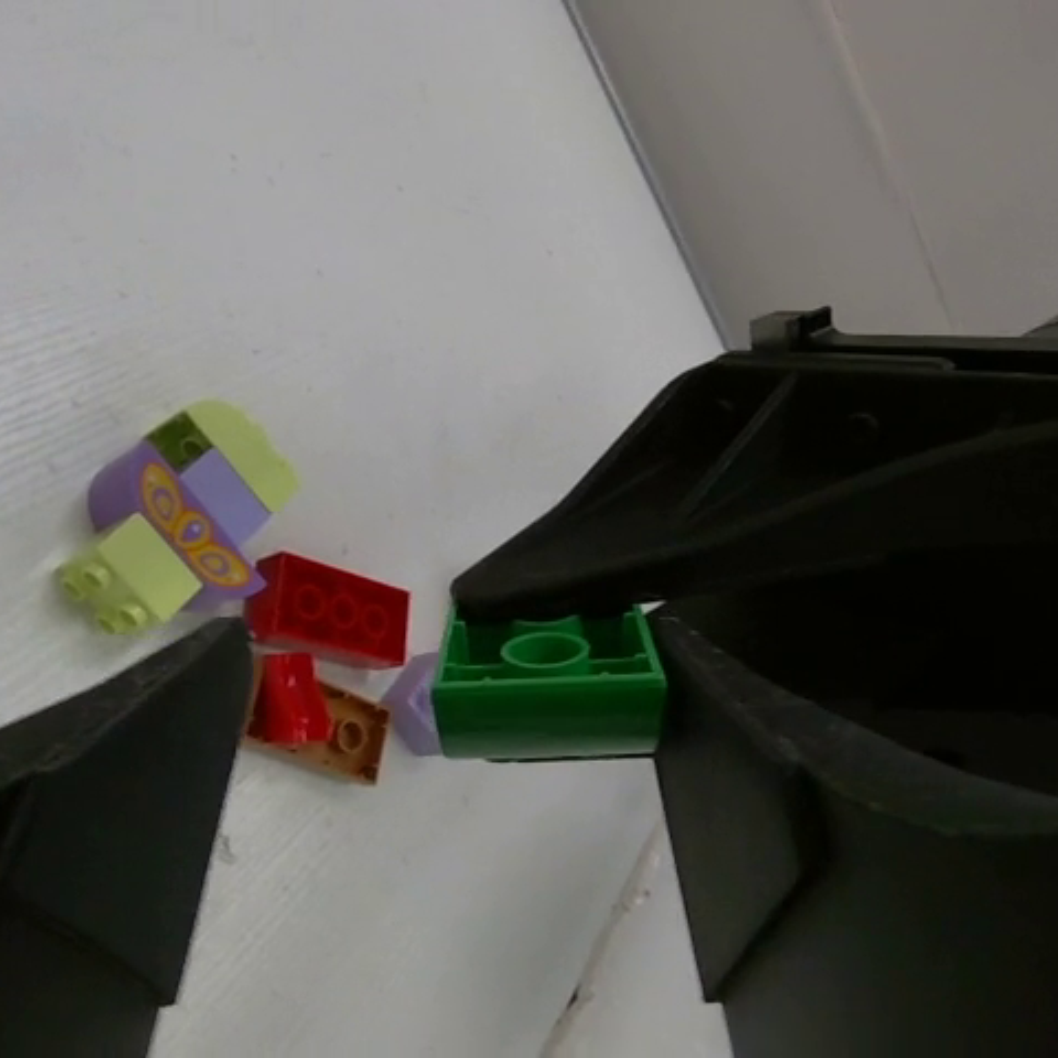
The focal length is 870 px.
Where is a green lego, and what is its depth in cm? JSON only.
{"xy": [565, 688], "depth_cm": 12.2}
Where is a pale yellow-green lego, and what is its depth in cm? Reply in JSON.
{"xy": [135, 583], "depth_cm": 26.8}
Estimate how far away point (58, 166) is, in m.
0.313
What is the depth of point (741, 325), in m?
0.763
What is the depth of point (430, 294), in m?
0.450
